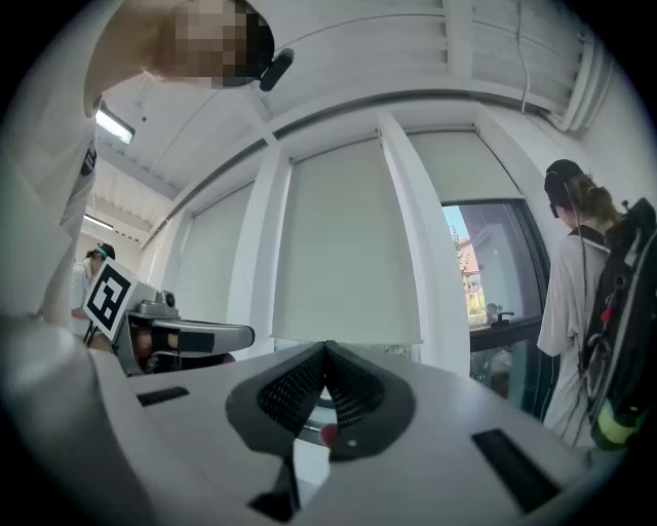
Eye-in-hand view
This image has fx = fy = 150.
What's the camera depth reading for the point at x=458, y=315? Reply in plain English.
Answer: 36.9 centimetres.
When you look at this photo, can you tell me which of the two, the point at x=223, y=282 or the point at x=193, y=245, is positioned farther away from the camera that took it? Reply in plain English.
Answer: The point at x=193, y=245 is further.
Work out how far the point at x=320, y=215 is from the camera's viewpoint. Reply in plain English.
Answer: Somewhere near 89.6 centimetres.
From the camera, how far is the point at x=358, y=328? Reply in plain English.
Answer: Around 64.1 centimetres.
